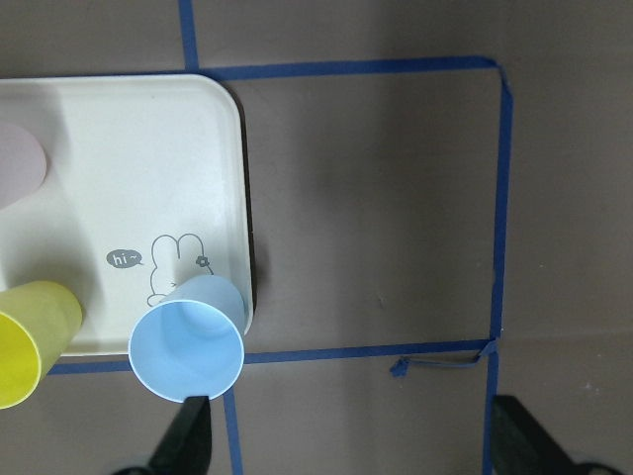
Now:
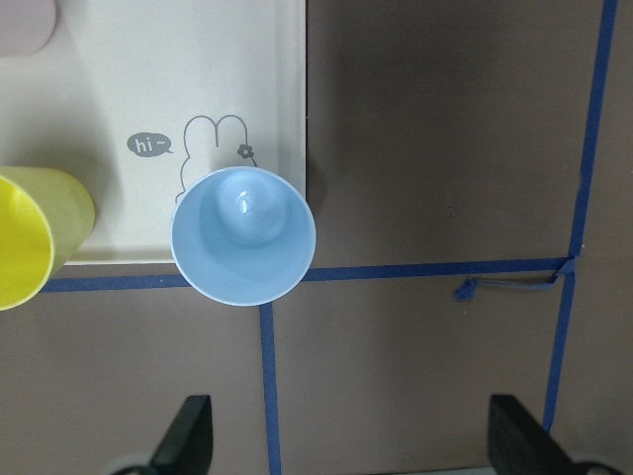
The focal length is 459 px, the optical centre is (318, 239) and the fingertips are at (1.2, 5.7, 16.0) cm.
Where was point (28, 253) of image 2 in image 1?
[25, 354]
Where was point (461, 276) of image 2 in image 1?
[394, 356]
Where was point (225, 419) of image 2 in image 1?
out of view
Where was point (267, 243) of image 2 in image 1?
[222, 336]
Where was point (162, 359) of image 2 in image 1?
[142, 429]
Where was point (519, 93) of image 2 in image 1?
[432, 206]
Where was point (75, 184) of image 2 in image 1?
[65, 292]
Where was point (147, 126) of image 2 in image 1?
[122, 244]
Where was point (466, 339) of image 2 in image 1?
[403, 410]
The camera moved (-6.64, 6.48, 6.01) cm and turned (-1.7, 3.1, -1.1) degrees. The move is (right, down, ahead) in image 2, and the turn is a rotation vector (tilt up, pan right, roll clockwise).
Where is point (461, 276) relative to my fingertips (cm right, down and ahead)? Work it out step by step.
Match in image 1: (394, 356)
Lens distortion: small
Without the rotation = (394, 356) rotated by (1.7, -3.1, 1.1) degrees = (366, 342)
Parallax in x = 366 - 461 = -95 px
Pixels from centre = 366 - 318 = 48 px
Depth = (focal length · move right - pixels from centre · move ahead) / parallax = (459 · (-6.64) - 48 · 6.01) / (-95) = (-3047.76 - 288.48) / (-95) = -3336.24 / (-95) = 35.1 cm
Right of the camera = (x - centre x) · depth / focal length = (461 - 318) · 35.1 / 459 = 10.9 cm
Down from the camera = (y - centre y) · depth / focal length = (276 - 239) · 35.1 / 459 = 2.8 cm
Offset = (right, down, depth) - fingertips = (10.9, 2.8, 35.1) - (1.2, 5.7, 16.0) = (9.7, -2.9, 19.1) cm
Between the fingers? no
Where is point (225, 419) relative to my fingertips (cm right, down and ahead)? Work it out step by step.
Match in image 1: out of view, so can't triangulate
Depth ≈ 37.1 cm
Right of the camera = (x - centre x) · depth / focal length = (225 - 318) · 37.1 / 459 = -7.5 cm
Down from the camera = (y - centre y) · depth / focal length = (419 - 239) · 37.1 / 459 = 14.5 cm
Offset = (right, down, depth) - fingertips = (-7.5, 14.5, 37.1) - (1.2, 5.7, 16.0) = (-8.7, 8.8, 21.1) cm
Between the fingers? no
